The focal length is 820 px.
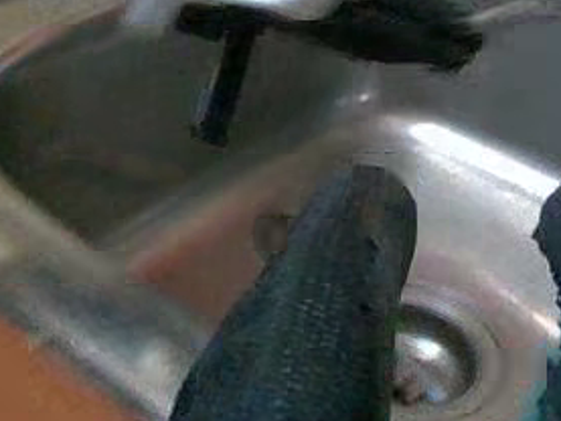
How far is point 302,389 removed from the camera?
64 mm

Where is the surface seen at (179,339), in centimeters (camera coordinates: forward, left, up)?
(23.8, 2.6, -3.5)

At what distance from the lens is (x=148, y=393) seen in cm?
22.0

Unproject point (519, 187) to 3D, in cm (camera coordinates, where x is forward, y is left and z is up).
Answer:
(55.6, -16.7, 1.5)

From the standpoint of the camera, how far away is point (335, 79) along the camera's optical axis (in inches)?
22.14

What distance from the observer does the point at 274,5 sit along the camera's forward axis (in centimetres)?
18.6

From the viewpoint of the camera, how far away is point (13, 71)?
359 mm

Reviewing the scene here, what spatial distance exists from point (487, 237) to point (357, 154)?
0.11m

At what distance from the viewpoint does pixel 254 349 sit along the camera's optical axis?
0.07 meters

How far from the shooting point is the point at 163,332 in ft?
0.78

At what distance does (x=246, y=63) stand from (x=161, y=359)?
0.10 metres

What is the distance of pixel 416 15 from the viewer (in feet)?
0.86

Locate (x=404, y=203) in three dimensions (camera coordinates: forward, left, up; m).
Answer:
(0.097, -0.015, 0.001)

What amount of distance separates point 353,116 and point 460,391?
0.698ft

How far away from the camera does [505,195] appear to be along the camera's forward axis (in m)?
0.55

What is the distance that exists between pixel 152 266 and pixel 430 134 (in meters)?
0.22
